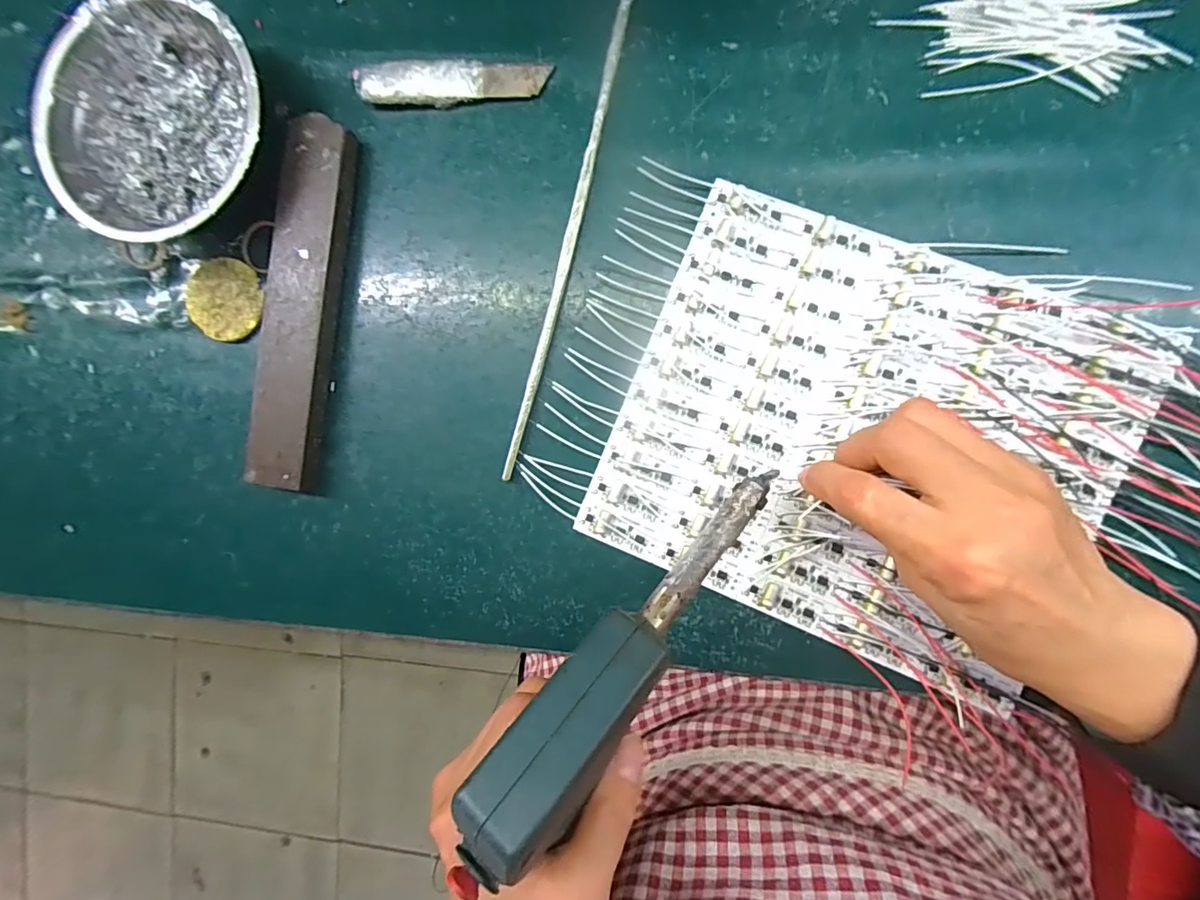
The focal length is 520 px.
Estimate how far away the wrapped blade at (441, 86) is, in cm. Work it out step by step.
Endpoints: (354, 82), (547, 82)
True size ~ 10.3 cm
Apparent size = 547 - 354 = 193 px
Distance from the camera = focal length * true size / apparent size = 520 * 10.3 / 193 = 27.8 cm
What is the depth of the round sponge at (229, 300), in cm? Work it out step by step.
Endpoints: (225, 257), (225, 343)
True size ~ 4.9 cm
Apparent size = 343 - 257 = 86 px
Distance from the camera = focal length * true size / apparent size = 520 * 4.9 / 86 = 29.6 cm
